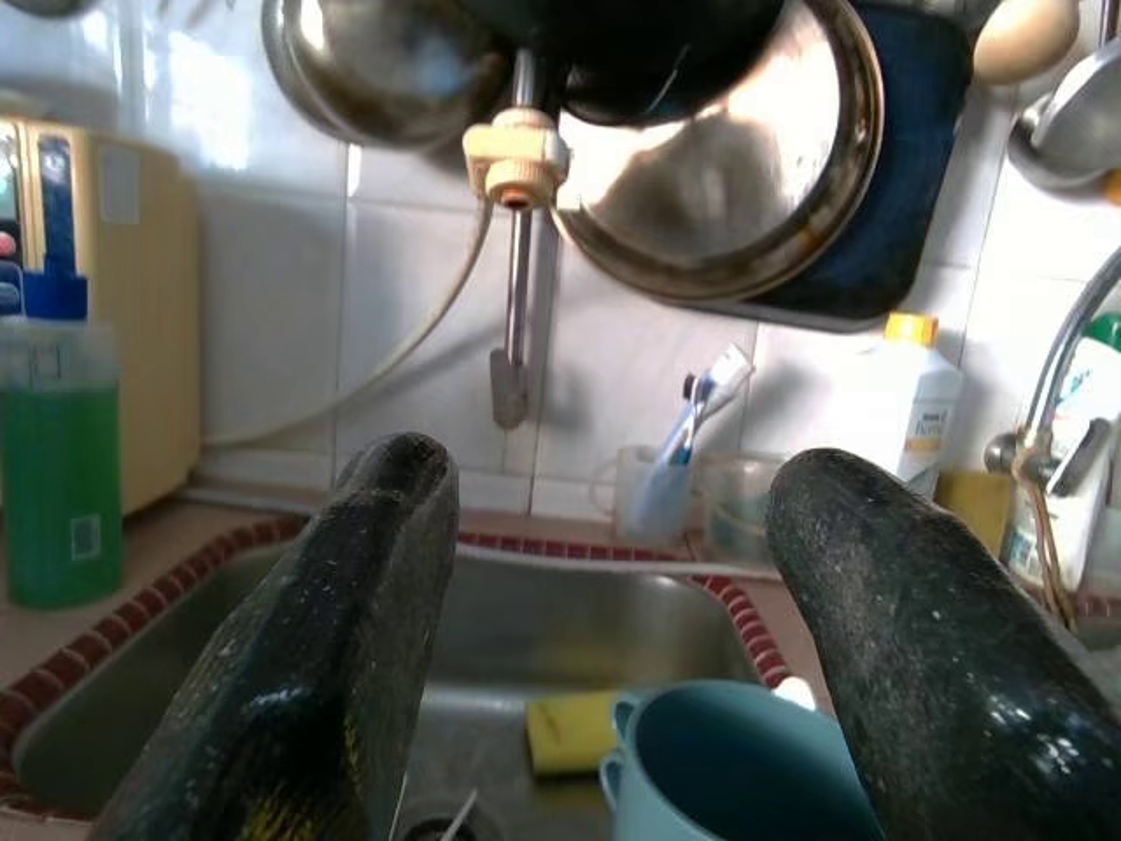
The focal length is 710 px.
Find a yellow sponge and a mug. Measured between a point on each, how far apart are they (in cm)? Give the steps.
Yellow sponge: at (570, 731), depth ~ 57.4 cm
Mug: at (719, 761), depth ~ 25.8 cm
Gap in the image plane ~ 14.0 cm
Depth gap = 57.4 - 25.8 = 31.6 cm
Distance = sqrt(gap in the image plane**2 + depth gap**2) = sqrt(14.0**2 + 31.6**2) = 34.6 cm
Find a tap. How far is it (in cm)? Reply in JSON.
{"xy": [1057, 473], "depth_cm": 59.7}
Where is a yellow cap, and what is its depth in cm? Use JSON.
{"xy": [916, 328], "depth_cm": 57.9}
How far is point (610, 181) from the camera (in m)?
0.56
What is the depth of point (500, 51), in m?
0.51
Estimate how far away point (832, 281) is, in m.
0.60
